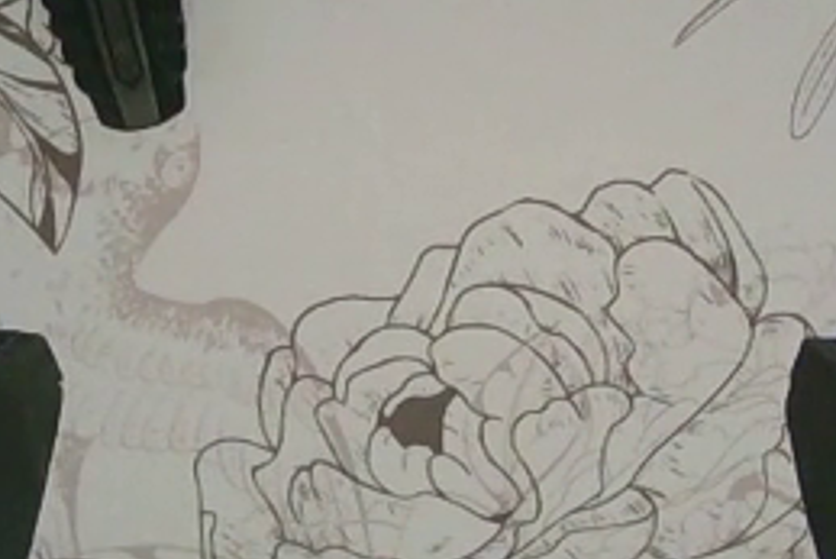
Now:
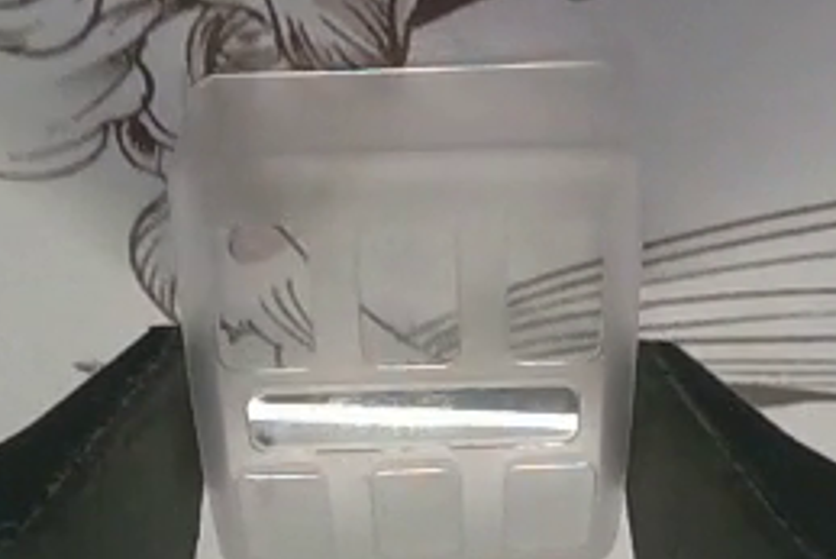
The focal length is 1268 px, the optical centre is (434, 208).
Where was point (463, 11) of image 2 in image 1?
out of view
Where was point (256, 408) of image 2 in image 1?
out of view
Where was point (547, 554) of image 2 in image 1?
out of view
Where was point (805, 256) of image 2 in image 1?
out of view
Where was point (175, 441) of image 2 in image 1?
on the gripper
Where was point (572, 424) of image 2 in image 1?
out of view
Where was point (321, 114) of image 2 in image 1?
out of view
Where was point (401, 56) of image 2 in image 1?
out of view
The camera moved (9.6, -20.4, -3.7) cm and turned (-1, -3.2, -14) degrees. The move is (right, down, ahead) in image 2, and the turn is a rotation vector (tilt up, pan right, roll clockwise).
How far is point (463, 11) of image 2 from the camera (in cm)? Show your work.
Same point in image 1: out of view, so can't triangulate
Depth ~ 13.9 cm
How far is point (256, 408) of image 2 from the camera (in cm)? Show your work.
Same point in image 1: out of view, so can't triangulate
Depth ~ 14.5 cm
